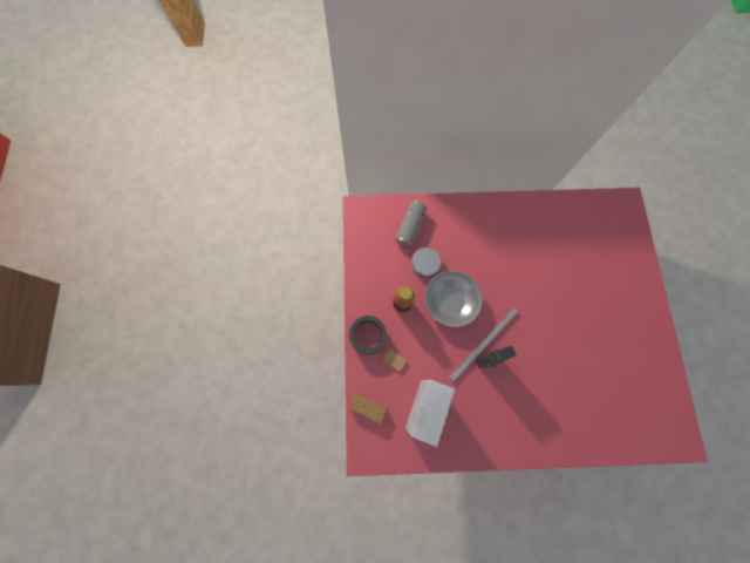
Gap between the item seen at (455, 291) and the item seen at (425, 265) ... 12 millimetres
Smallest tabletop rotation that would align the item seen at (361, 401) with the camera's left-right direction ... 26 deg
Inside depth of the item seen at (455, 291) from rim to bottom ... 44 millimetres
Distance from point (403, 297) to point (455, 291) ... 211 millimetres
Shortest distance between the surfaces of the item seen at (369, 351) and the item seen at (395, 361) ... 17 millimetres
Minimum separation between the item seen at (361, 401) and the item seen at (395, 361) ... 99 millimetres
